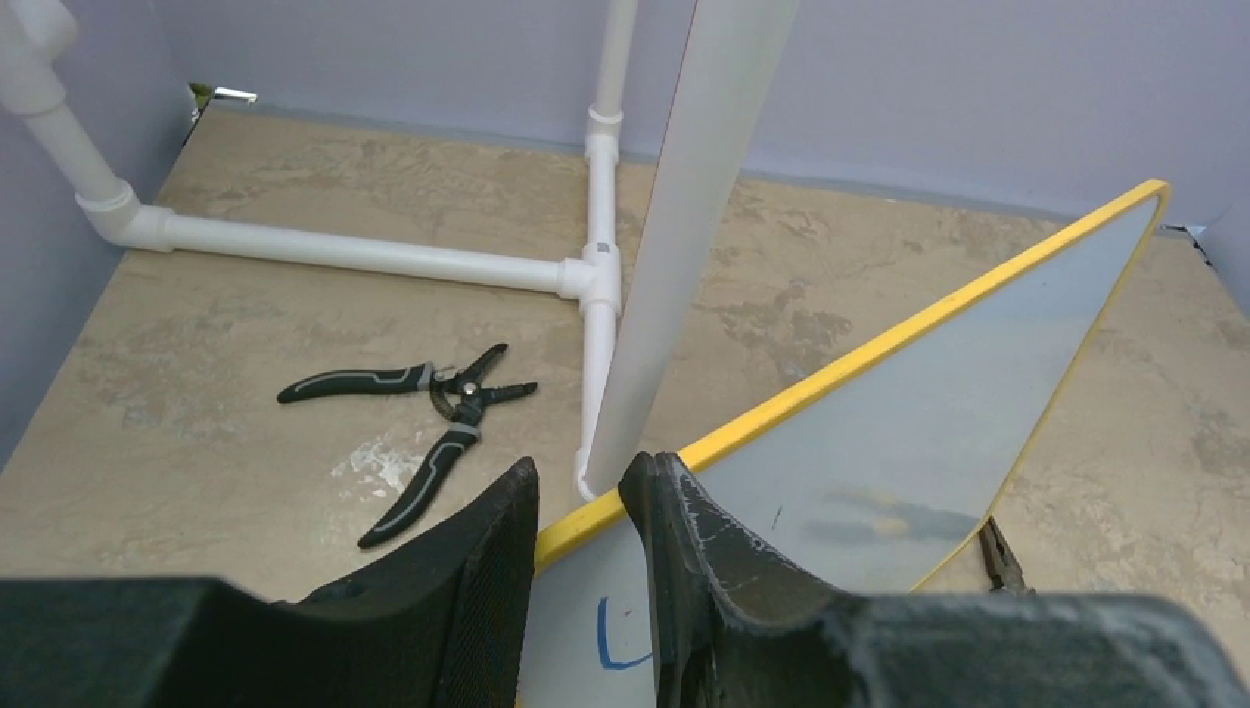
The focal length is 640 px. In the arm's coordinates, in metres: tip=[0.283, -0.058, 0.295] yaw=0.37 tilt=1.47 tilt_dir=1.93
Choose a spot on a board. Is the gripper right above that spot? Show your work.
Board: pixel (861, 468)
Going straight down, the gripper lands at: (533, 673)
Error right in the image ≈ 0.101 m
Error up in the image ≈ 0.034 m
Image right, in the arm's axes = (cos(yaw), sin(yaw)) = (cos(0.37), sin(0.37)) = (0.932, 0.362)
Image up, in the arm's axes = (-sin(yaw), cos(yaw)) = (-0.362, 0.932)
Move = error right * image right + error up * image up = 0.101 * (0.932, 0.362) + 0.034 * (-0.362, 0.932) = (0.082, 0.068) m
Target = tip + move = (0.283, -0.058) + (0.082, 0.068) = (0.365, 0.010) m
Length of the move = sqrt(0.082^2 + 0.068^2) = 0.107 m
Lined up (within 0.02 m)? 0.107 >= 0.02, so no
